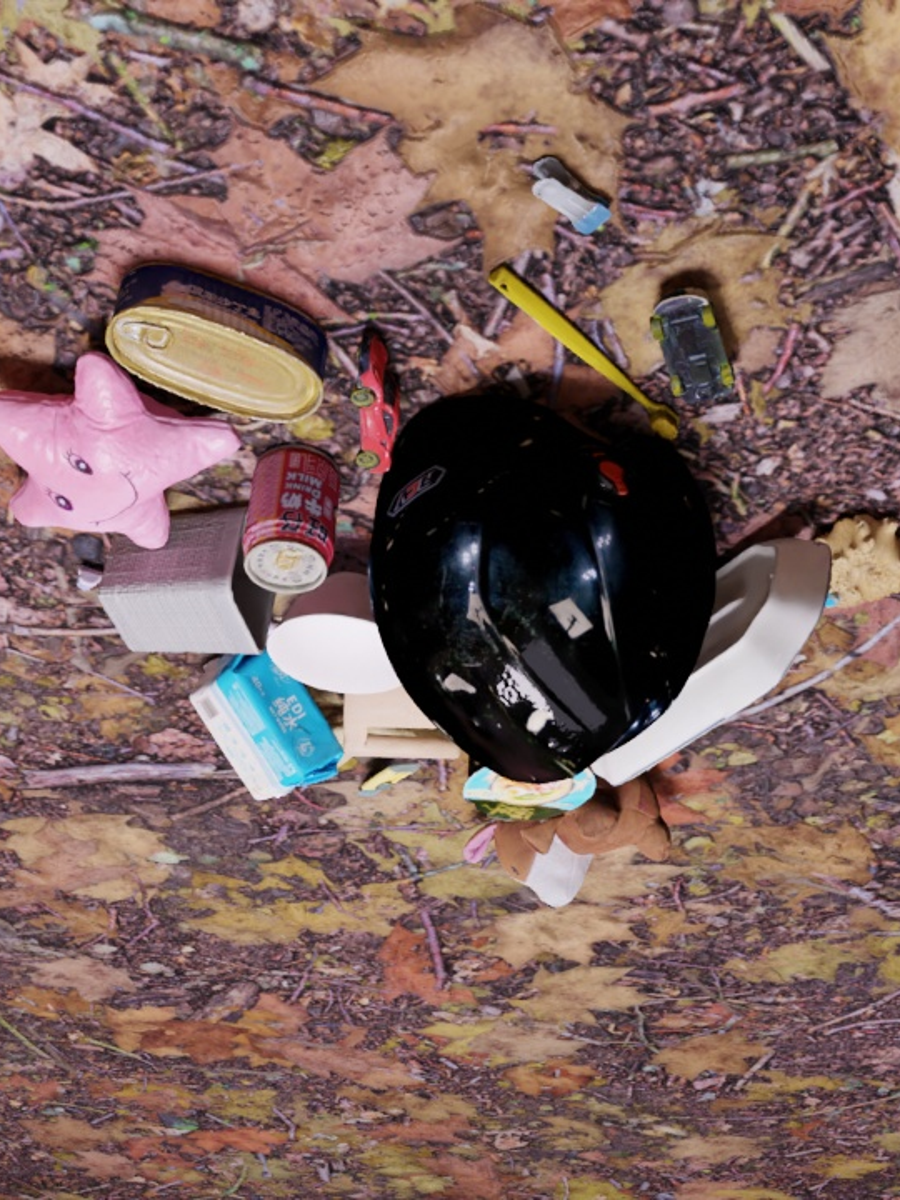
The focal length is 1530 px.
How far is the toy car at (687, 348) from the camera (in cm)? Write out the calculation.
Opposite edges: (674, 294), (711, 405)
Actual span across the view ≈ 7.7 cm
Span in the image = √((711 − 674)² + (405 − 294)²) = 117 px
Depth = focal length × actual span / span in the image = 1530 × 7.7 / 117 = 100.7 cm
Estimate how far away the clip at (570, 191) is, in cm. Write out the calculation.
Opposite edges: (531, 165), (602, 228)
Actual span across the view ≈ 5.8 cm
Span in the image = √((602 − 531)² + (228 − 165)²) = 95 px
Depth = focal length × actual span / span in the image = 1530 × 5.8 / 95 = 93.4 cm
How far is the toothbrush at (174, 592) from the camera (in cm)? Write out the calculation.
Opposite edges: (96, 593), (275, 597)
Actual span across the view ≈ 15.0 cm
Span in the image = √((275 − 96)² + (597 − 593)²) = 179 px
Depth = focal length × actual span / span in the image = 1530 × 15.0 / 179 = 128.2 cm
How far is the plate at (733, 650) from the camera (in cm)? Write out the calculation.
Opposite edges: (784, 538), (625, 782)
Actual span across the view ≈ 22.6 cm
Span in the image = √((784 − 625)² + (782 − 538)²) = 291 px
Depth = focal length × actual span / span in the image = 1530 × 22.6 / 291 = 118.8 cm
